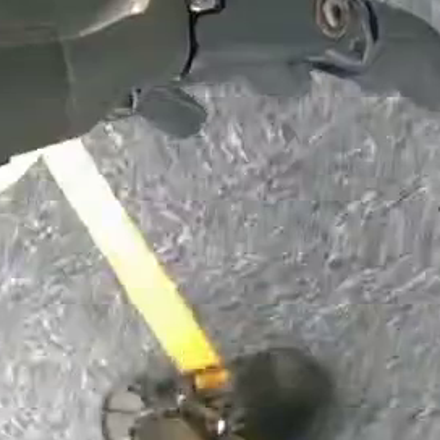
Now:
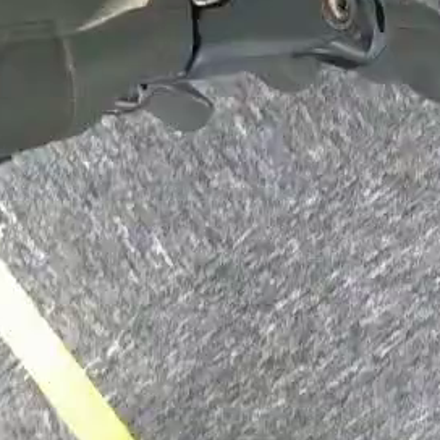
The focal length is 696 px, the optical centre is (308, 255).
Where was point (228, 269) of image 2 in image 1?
[302, 165]
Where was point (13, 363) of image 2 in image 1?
[89, 243]
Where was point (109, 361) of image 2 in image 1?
[179, 248]
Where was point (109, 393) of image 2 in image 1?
[178, 280]
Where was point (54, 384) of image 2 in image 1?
[126, 266]
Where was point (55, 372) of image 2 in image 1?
[128, 255]
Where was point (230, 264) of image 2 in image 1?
[304, 160]
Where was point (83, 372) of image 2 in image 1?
[154, 257]
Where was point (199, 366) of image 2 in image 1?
[266, 261]
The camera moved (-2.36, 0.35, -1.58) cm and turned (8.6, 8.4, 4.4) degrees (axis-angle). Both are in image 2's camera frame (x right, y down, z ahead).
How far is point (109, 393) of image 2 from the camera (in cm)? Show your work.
Same point in image 1: (178, 280)
Lens distortion: small
With the camera's turn undone = (178, 280) rotated by (-8.6, -8.4, -4.4) degrees = (72, 404)
Shift in x = 72 − 109 = -37 px
Pixels from centre = 72 − 308 = -236 px
Depth = (focal length × move right − pixels from centre × move ahead) / shift = (696 × (-2.36) − (-236) × (-1.58)) / (-37) = (-1642.56 − 372.88) / (-37) = -2015.44 / (-37) = 54.5 cm
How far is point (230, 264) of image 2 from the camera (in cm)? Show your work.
Same point in image 1: (304, 160)
Lens distortion: small
With the camera's turn undone = (304, 160) rotated by (-8.6, -8.4, -4.4) degrees = (198, 269)
Shift in x = 198 − 230 = -32 px
Pixels from centre = 198 − 308 = -110 px
Depth = (focal length × move right − pixels from centre × move ahead) / shift = (696 × (-2.36) − (-110) × (-1.58)) / (-32) = (-1642.56 − 173.8) / (-32) = -1816.36 / (-32) = 56.8 cm
